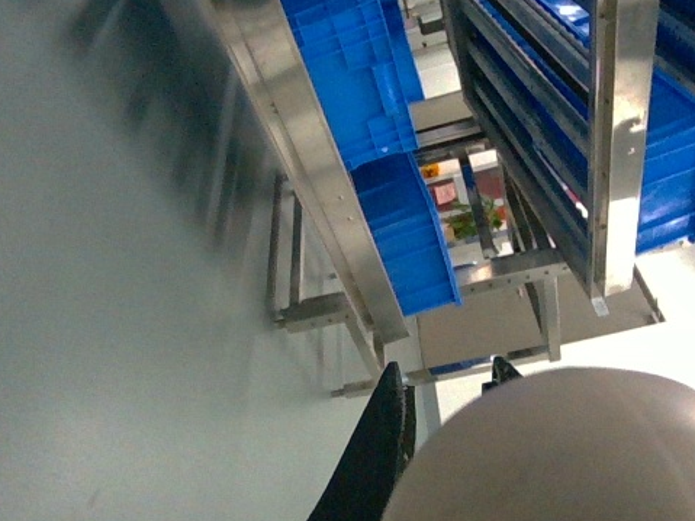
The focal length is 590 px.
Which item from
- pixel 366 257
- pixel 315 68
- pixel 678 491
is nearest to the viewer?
pixel 678 491

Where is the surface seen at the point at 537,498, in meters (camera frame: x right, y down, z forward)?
(0.023, 0.029, 0.071)

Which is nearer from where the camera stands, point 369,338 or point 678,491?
point 678,491

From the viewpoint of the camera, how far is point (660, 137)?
106.2cm

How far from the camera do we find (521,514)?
70 millimetres

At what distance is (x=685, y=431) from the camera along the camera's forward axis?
0.243 ft

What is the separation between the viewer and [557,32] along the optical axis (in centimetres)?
113.5

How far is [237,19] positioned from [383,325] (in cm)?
78.3

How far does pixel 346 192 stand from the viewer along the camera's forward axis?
42.74 inches

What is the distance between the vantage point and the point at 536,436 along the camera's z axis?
0.256 ft

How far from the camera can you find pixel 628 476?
0.229 ft

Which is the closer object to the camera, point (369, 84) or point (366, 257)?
point (369, 84)

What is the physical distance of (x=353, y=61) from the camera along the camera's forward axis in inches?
38.26

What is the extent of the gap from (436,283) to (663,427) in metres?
1.298

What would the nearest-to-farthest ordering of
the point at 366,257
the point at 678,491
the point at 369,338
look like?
the point at 678,491 → the point at 366,257 → the point at 369,338

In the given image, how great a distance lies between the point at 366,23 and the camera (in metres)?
0.931

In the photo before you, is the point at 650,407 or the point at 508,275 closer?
the point at 650,407

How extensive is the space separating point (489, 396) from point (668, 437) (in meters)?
0.025

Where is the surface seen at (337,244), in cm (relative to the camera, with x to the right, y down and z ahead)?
(-1.9, -3.2, 117.8)

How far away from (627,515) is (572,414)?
0.61 inches

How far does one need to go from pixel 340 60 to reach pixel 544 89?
0.576 meters

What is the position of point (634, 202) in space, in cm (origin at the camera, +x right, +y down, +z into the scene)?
(57.7, -11.7, 113.8)

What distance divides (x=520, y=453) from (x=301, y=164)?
0.977 m
